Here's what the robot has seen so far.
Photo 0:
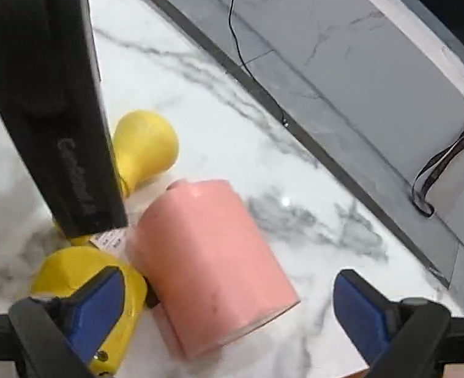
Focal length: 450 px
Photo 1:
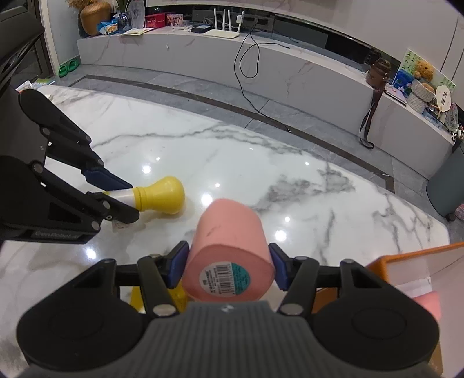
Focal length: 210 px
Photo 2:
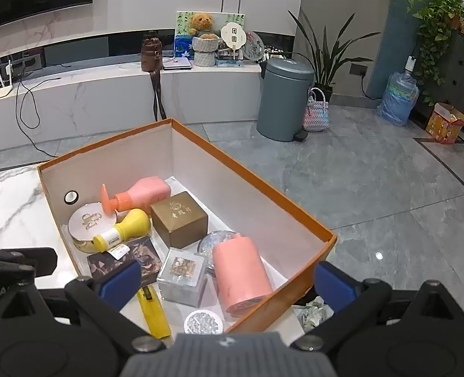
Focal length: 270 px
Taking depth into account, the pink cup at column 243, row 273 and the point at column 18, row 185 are 18 inches apart.
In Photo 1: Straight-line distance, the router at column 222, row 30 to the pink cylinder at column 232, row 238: 55 inches.
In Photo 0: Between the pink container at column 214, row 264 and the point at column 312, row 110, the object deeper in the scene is the point at column 312, row 110.
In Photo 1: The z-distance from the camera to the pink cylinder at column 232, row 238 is 4 inches.
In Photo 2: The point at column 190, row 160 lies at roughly 16 inches from the camera.
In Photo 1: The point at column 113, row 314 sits 2 inches from the camera.
